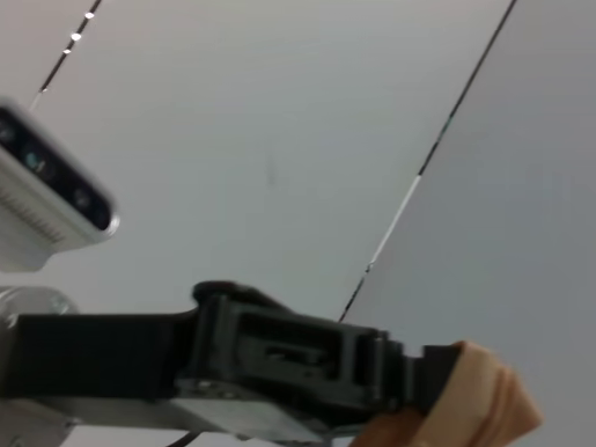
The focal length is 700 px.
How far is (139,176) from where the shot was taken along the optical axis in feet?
2.412

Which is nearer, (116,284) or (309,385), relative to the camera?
(309,385)

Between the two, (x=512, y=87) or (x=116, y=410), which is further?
(x=512, y=87)

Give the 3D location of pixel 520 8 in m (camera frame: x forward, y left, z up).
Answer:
(0.792, -0.250, 0.242)

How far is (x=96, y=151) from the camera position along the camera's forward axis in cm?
72.2

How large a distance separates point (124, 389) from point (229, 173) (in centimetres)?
56.5

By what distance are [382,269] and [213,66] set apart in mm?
284

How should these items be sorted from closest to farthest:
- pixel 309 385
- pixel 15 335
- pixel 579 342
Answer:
1. pixel 309 385
2. pixel 15 335
3. pixel 579 342

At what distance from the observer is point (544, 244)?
24.18 inches

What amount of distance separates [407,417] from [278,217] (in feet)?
1.957

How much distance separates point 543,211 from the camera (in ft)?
2.072

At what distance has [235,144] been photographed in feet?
2.488

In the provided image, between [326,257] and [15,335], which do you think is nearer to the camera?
[15,335]

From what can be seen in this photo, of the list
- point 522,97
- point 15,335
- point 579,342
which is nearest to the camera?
point 15,335

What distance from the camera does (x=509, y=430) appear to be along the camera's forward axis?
178 mm

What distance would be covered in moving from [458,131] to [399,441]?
634 millimetres

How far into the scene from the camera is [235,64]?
75.3 centimetres

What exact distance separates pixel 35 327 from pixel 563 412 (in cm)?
43.2

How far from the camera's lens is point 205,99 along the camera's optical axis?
74.8 cm

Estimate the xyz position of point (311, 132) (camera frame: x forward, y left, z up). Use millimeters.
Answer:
(777, -15, 101)

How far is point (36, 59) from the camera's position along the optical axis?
70.3 cm

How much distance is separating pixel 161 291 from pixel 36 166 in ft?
1.562

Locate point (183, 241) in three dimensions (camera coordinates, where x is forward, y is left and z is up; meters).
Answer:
(0.751, 0.122, -0.019)
